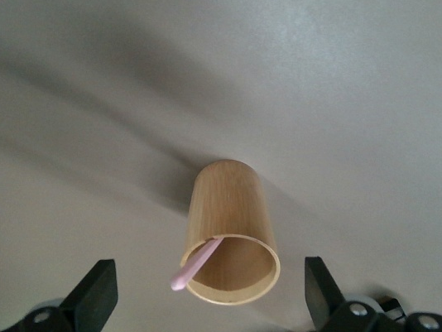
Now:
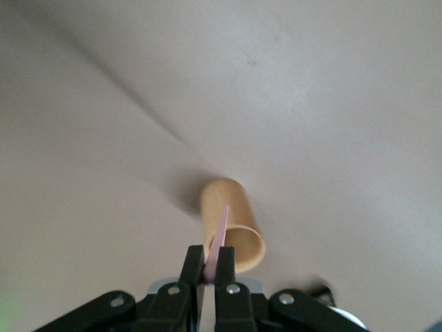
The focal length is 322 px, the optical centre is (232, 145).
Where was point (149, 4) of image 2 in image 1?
out of view
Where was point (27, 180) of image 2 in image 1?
out of view
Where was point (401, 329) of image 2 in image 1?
out of view
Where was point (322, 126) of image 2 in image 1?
[346, 59]
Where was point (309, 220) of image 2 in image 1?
[349, 209]
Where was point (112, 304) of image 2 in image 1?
on the gripper
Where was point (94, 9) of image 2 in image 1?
out of view
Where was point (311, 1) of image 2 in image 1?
out of view
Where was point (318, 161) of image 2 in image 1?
[348, 117]
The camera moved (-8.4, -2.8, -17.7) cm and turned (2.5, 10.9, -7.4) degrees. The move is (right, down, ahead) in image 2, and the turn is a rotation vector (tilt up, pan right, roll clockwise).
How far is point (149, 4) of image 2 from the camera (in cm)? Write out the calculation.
Same point in image 1: out of view, so can't triangulate
Depth ≈ 40.8 cm
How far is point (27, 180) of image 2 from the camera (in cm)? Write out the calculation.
Same point in image 1: out of view, so can't triangulate
Depth ≈ 47.7 cm
